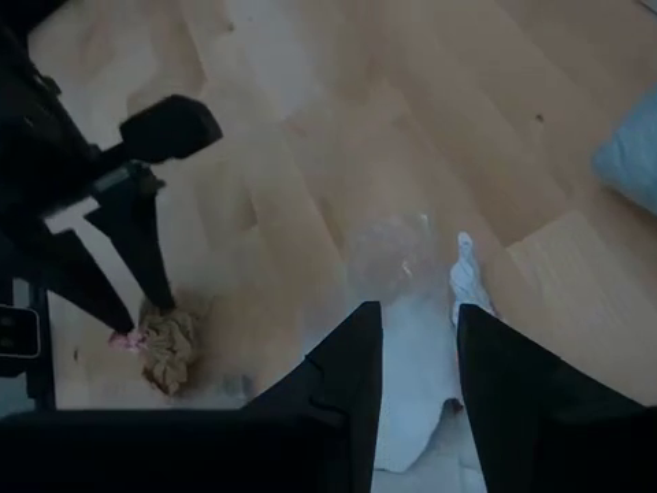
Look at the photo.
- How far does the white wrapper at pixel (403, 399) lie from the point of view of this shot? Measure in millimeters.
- Roughly 211 millimeters.
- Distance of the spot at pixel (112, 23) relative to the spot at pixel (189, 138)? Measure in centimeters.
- Roughly 37 centimeters.
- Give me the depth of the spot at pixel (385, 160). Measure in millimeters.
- Roughly 291 millimeters.
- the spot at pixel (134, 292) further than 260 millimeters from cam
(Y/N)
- Y.
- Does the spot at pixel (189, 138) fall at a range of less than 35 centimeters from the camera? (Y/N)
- Y.
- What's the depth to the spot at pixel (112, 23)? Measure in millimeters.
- Roughly 506 millimeters.
